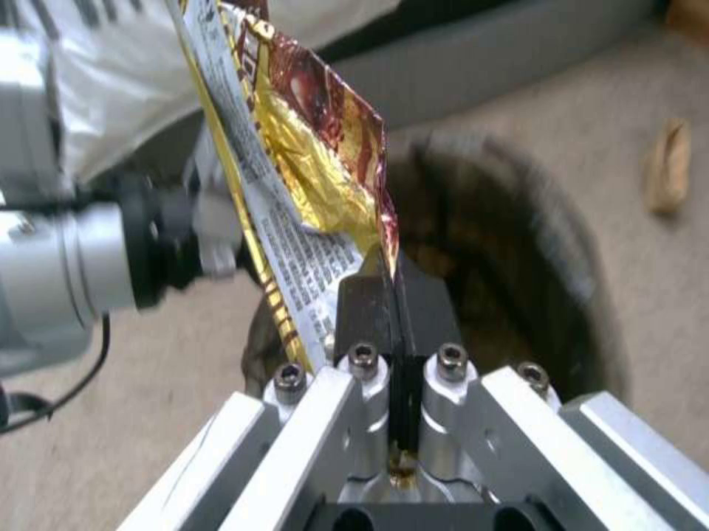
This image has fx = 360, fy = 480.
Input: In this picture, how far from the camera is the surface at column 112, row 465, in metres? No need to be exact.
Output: 0.72 metres.
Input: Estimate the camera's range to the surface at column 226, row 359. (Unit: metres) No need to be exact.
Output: 0.77 metres.
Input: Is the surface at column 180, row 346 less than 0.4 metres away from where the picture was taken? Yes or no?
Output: No.
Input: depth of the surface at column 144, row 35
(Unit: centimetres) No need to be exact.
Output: 70 centimetres.
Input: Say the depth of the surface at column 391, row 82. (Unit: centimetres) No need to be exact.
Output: 89 centimetres.
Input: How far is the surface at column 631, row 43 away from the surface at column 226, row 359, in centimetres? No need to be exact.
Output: 126 centimetres.
